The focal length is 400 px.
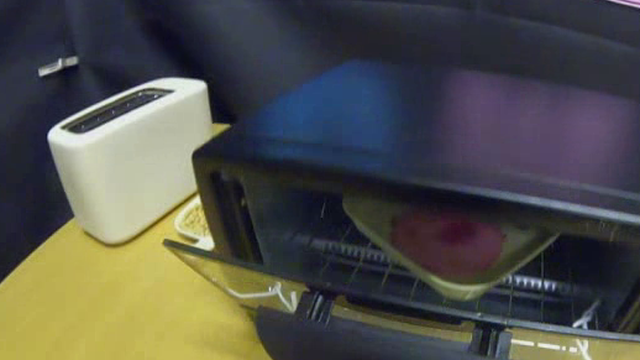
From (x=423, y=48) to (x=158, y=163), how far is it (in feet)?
1.64

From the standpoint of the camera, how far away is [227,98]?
82.7 cm

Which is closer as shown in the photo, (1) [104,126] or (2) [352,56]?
(1) [104,126]

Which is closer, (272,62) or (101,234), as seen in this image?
(101,234)

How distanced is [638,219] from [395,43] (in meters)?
0.65

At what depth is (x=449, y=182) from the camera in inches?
6.36

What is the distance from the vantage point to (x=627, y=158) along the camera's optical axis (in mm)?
176

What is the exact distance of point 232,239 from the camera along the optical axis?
9.14 inches

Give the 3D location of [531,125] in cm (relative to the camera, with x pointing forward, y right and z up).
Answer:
(21.7, 12.4, 4.1)

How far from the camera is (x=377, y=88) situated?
0.29 meters

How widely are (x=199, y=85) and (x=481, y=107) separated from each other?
1.214 feet

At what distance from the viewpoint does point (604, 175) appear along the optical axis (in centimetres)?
16.0

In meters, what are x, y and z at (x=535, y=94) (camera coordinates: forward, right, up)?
(0.277, 0.162, 0.082)

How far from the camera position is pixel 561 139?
199 millimetres

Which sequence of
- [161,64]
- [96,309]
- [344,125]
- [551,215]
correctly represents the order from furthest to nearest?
[161,64]
[96,309]
[344,125]
[551,215]

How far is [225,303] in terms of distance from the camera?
0.34 m

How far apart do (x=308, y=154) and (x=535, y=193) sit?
0.11 metres
